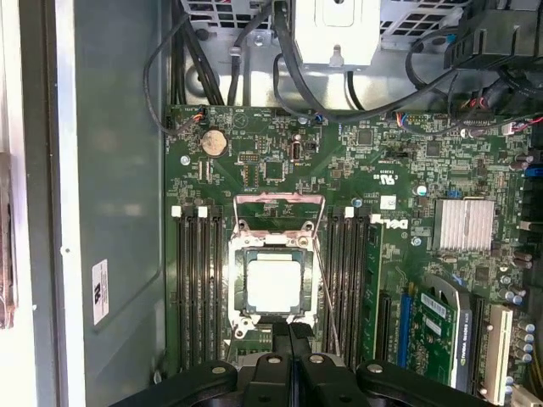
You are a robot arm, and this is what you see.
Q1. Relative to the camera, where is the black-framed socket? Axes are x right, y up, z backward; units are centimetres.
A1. (-2.6, -6.5, -28.5)

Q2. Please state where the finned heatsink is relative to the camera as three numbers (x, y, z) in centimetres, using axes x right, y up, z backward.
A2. (16.1, -1.3, -27.9)

